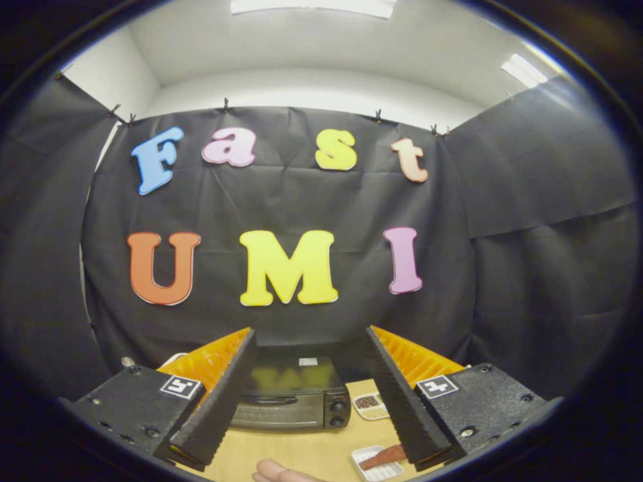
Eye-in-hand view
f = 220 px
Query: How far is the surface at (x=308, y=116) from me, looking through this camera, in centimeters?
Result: Roughly 108.5 centimeters from the viewpoint.
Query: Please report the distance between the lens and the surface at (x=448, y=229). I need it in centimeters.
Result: Close to 111.8 centimeters.
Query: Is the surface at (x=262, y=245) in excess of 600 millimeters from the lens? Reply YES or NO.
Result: YES.
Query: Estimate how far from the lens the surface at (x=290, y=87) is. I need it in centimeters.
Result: 115.5 centimeters or so.
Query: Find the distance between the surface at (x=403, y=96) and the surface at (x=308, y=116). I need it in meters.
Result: 0.949 meters
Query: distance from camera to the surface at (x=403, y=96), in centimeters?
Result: Its depth is about 133.3 centimeters.
